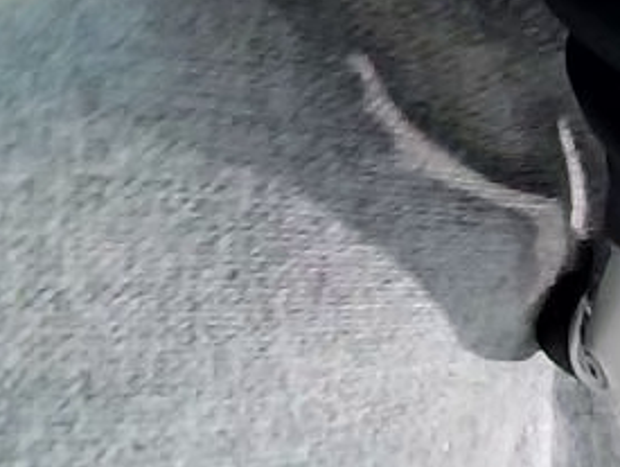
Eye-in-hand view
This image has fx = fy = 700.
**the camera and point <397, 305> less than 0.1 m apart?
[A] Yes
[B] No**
A

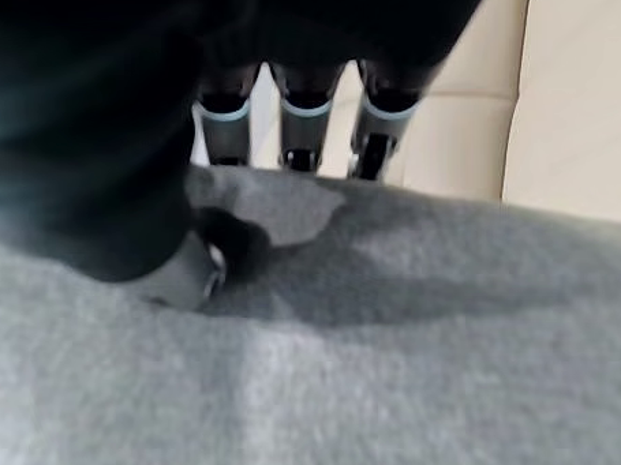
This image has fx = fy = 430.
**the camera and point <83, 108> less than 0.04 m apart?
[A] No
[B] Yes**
A

